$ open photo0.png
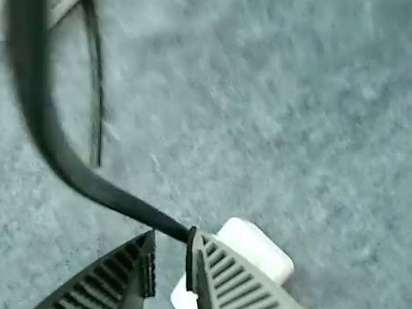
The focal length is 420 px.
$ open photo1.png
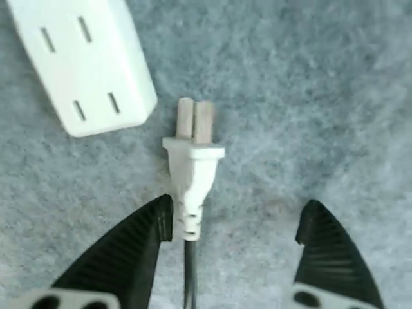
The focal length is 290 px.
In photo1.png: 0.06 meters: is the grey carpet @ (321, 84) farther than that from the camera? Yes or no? Yes.
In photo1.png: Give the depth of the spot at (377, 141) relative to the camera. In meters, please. The depth of the spot at (377, 141) is 0.127 meters.
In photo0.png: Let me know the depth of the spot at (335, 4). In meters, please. Measured from the camera, the spot at (335, 4) is 0.186 meters away.
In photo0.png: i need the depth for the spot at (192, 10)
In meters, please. The image puts the spot at (192, 10) at a depth of 0.195 meters.
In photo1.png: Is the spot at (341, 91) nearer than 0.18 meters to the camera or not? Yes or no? Yes.
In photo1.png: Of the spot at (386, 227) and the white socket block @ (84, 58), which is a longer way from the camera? Seen from the camera, of the spot at (386, 227) and the white socket block @ (84, 58) the further one is the spot at (386, 227).
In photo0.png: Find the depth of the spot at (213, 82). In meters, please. Along the camera's viewing axis, the spot at (213, 82) is 0.193 meters out.
